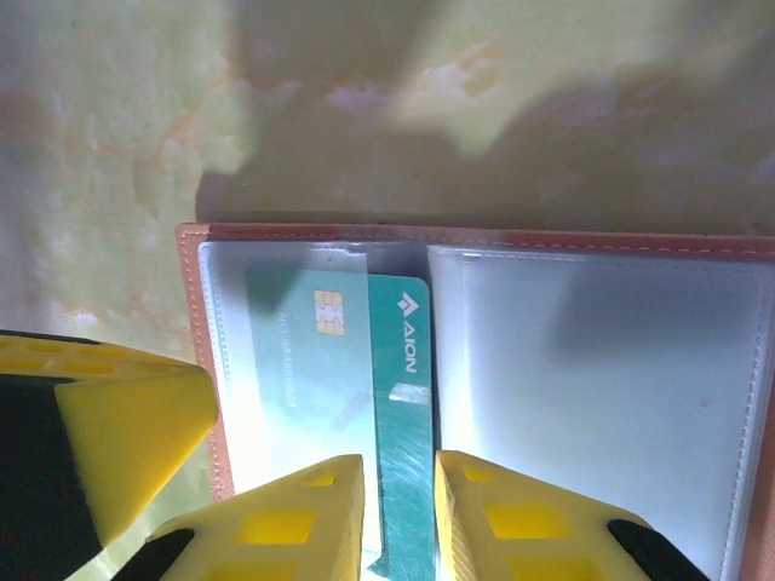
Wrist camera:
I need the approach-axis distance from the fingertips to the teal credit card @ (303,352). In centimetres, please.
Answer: 3.7 centimetres
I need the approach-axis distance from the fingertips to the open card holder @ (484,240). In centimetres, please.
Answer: 2.8 centimetres
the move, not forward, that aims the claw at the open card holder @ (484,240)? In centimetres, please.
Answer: right: 1.8 centimetres, up: 3.9 centimetres
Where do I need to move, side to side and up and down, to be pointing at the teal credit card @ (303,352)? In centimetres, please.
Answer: left: 2.5 centimetres, up: 0.5 centimetres
